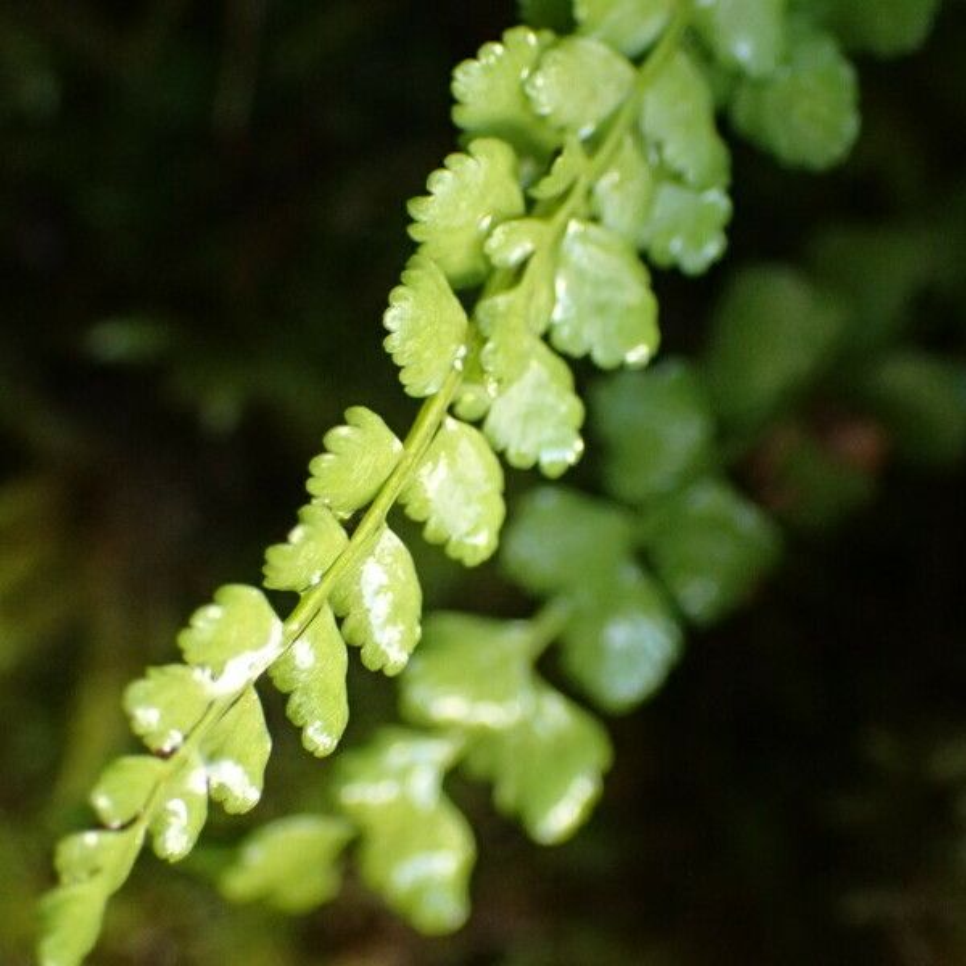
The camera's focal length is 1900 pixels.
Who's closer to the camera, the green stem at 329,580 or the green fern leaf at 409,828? The green stem
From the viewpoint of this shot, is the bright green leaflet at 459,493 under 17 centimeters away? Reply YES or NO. YES
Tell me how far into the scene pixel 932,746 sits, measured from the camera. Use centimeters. 11.5 centimeters
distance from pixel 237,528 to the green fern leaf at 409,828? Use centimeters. 2.5 centimeters
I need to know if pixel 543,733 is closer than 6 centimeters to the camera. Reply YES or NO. NO
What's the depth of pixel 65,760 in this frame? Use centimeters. 12.2 centimeters
